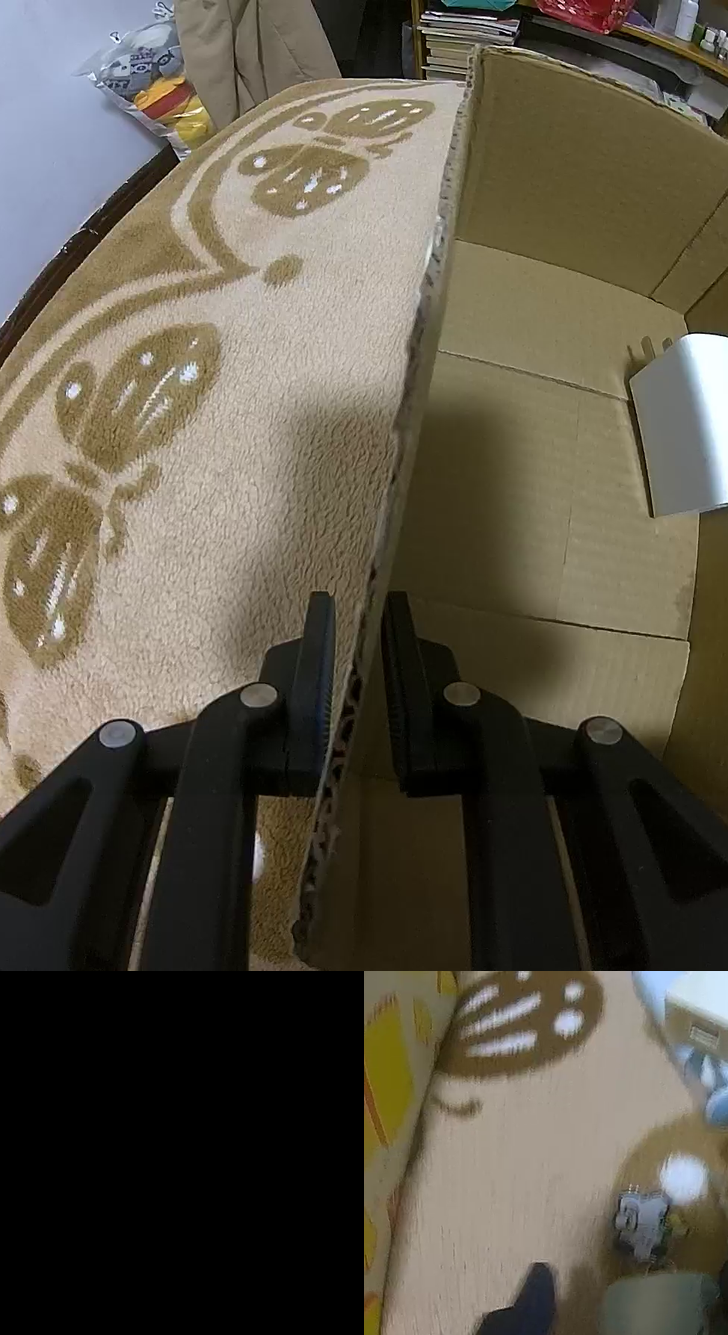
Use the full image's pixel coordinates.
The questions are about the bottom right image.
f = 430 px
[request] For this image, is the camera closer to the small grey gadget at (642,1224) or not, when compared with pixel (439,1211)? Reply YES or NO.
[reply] YES.
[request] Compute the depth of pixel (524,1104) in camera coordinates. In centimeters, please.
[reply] 20.9 cm.
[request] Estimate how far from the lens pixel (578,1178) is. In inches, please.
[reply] 7.0 in.
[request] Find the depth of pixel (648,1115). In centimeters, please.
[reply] 18.4 cm.
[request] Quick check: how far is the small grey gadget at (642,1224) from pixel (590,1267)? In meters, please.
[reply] 0.025 m.
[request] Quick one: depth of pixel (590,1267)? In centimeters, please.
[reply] 15.6 cm.
